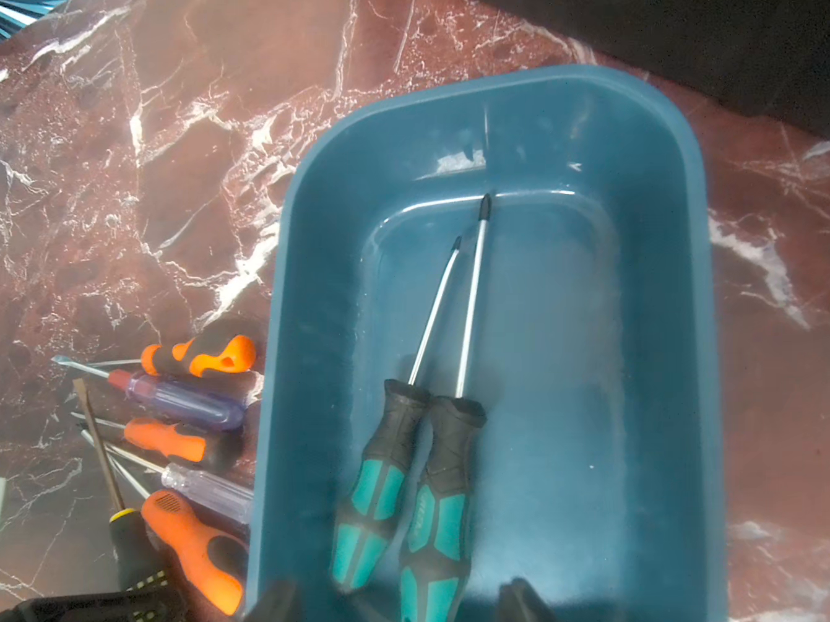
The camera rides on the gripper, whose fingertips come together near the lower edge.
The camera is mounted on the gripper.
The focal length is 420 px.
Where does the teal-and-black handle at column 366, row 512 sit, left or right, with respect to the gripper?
left
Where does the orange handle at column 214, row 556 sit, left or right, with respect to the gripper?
left
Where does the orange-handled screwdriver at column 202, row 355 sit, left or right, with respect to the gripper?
left
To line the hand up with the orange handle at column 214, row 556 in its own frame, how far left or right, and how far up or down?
left 10.0 cm, down 10.0 cm
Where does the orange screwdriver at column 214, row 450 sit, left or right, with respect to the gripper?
left
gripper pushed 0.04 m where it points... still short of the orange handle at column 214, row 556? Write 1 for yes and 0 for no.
1
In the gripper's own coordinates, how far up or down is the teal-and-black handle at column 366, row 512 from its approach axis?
down 5.8 cm
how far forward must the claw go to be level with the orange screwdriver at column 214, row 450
13.0 cm
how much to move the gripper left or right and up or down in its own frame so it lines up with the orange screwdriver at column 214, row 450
left 10.7 cm, down 6.2 cm
